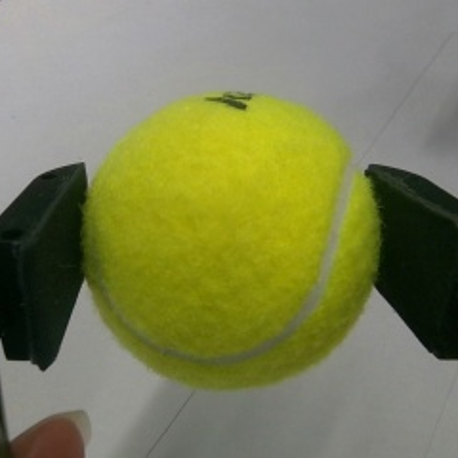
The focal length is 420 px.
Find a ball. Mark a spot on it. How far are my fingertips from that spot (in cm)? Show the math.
Where the fingertips would meet: at (216, 211), depth ~ 10.8 cm
Ball: at (228, 233), depth ~ 5.9 cm
Ahead = object depth - fingertip depth = 5.9 - 10.8 = -4.9 cm
Right of the fingertips ~ 0.0 cm
Down from the fingertips ~ 0.5 cm
Total distance = sqrt(ahead**2 + right**2 + down**2) = sqrt((-4.9)**2 + 0.0**2 + 0.5**2) = 4.9 cm
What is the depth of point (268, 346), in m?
0.065
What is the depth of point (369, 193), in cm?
7.5
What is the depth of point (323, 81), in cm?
30.2
